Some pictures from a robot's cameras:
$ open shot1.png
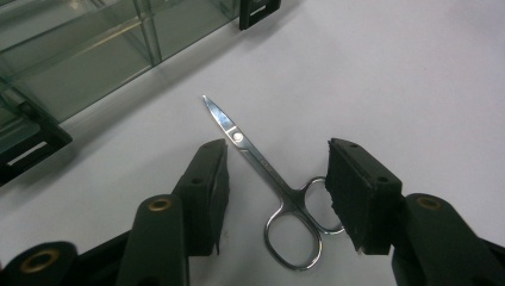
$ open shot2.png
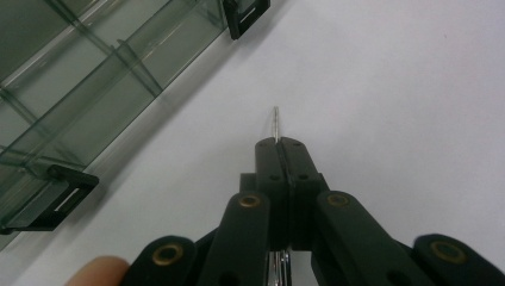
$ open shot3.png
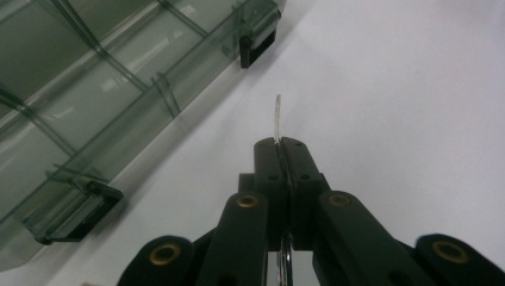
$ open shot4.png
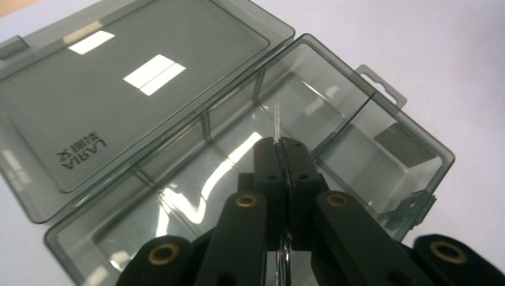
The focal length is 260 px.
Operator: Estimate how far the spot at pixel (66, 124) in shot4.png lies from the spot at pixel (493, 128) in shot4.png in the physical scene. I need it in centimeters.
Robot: approx. 34.7 cm
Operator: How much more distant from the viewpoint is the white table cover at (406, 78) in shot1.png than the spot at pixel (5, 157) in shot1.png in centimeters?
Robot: approx. 7.0 cm
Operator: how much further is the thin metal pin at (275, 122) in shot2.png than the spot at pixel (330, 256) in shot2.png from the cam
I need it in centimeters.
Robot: approx. 6.1 cm
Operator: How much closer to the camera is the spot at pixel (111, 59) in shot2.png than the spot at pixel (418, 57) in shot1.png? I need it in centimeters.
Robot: 7.4 cm
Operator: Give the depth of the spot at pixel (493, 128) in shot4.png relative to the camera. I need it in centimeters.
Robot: approx. 22.8 cm
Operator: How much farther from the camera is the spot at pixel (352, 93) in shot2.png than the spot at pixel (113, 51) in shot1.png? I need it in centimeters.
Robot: 3.8 cm
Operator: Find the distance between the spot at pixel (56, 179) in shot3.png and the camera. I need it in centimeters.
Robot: approx. 8.9 cm
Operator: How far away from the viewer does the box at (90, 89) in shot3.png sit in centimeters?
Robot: approx. 14.0 cm
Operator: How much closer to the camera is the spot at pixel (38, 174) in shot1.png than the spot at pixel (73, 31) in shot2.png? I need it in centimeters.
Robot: 3.5 cm
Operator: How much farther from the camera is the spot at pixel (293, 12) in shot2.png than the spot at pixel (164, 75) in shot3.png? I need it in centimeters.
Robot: 3.8 cm
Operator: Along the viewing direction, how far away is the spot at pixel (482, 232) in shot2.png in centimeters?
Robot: approx. 11.8 cm
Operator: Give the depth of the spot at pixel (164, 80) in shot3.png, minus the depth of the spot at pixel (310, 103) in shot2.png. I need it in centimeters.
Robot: -2.5 cm
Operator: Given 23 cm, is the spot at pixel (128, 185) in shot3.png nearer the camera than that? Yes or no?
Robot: yes
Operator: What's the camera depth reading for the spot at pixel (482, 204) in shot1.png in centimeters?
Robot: approx. 13.3 cm
